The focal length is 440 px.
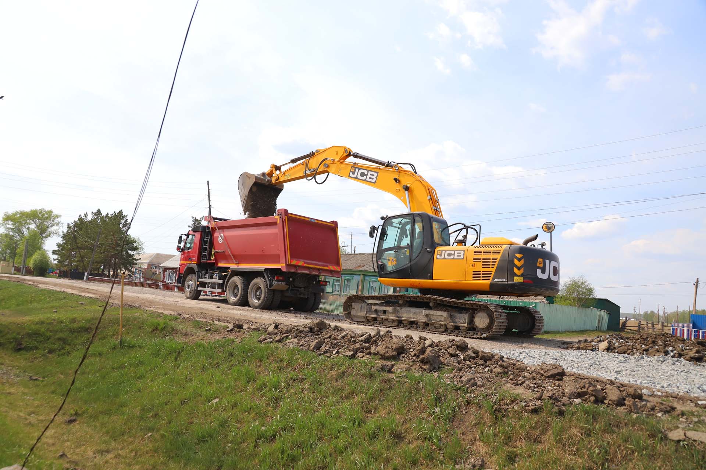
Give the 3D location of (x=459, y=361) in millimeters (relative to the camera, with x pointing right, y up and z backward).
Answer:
(1475, -1762, -6066)

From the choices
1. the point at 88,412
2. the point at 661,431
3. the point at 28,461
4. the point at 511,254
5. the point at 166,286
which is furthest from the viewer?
the point at 166,286

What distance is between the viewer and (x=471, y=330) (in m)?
10.4

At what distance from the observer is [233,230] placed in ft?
54.0

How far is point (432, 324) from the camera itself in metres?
10.9

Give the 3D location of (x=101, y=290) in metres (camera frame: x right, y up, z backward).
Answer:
(-11.65, -2.57, -20.22)

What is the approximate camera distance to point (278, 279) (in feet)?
48.6

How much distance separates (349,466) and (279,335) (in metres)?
3.99

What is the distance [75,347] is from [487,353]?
29.8ft

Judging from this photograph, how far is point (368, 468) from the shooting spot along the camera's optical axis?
4422mm

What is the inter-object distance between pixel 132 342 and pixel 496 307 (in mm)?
8266

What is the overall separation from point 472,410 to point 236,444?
2.97 metres

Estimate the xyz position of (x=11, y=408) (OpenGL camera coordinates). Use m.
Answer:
(-5.55, -2.82, -7.09)

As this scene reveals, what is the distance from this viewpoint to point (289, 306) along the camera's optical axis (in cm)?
1672

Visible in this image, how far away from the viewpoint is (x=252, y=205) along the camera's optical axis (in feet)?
55.6

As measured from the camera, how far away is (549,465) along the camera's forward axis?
3.64 meters

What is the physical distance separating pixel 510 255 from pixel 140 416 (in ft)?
25.5

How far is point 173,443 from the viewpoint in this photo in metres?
5.84

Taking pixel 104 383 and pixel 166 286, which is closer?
pixel 104 383

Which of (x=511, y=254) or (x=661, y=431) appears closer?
(x=661, y=431)

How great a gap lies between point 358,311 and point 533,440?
8748mm

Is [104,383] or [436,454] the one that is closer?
[436,454]

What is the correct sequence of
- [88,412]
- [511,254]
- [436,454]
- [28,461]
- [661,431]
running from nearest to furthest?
[661,431], [436,454], [28,461], [88,412], [511,254]
